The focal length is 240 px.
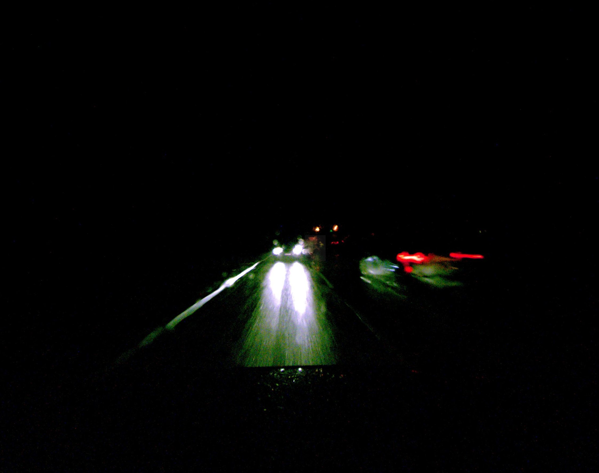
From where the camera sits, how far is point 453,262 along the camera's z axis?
4.68m

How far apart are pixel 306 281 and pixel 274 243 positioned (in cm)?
3738

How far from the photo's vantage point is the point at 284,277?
36.2 ft

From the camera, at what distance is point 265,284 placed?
9499 millimetres

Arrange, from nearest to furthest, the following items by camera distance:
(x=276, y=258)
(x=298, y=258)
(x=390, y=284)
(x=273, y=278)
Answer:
(x=390, y=284)
(x=273, y=278)
(x=298, y=258)
(x=276, y=258)

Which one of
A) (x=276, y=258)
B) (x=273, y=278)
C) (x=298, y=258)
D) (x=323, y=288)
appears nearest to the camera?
(x=323, y=288)

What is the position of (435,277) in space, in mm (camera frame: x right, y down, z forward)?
(2623, 798, 4759)

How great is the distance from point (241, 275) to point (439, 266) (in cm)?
865

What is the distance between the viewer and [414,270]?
532 cm

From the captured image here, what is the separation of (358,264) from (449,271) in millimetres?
11906

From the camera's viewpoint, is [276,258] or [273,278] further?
[276,258]

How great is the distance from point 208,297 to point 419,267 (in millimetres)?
5497

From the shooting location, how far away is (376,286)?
25.7 feet

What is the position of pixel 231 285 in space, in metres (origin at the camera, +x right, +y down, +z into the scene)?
(-2.62, 1.90, 9.28)

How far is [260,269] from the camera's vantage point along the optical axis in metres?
14.3

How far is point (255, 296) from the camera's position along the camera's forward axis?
757 cm

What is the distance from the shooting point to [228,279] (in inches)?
380

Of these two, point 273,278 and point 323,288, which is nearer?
point 323,288

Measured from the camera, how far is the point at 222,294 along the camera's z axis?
25.6 ft

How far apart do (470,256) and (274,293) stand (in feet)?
17.3

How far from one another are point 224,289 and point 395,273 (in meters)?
5.42

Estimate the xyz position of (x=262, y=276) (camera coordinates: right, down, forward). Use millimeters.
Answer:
(-1783, 1912, 11533)
